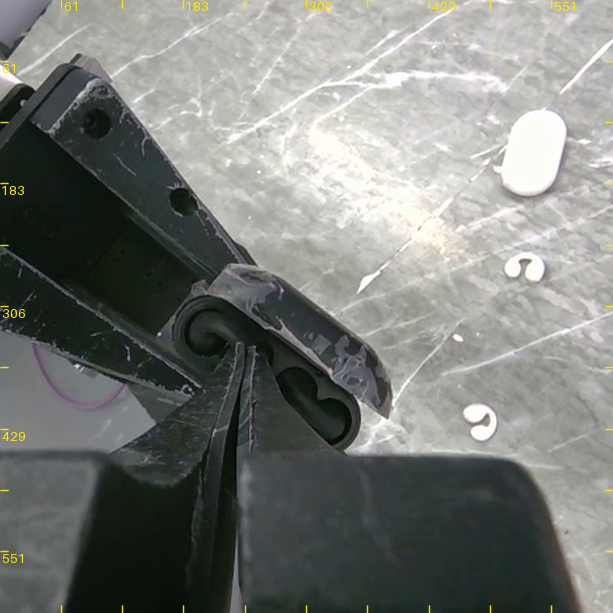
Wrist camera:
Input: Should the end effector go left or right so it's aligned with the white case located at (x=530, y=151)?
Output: right
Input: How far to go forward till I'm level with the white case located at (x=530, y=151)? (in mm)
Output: 258 millimetres
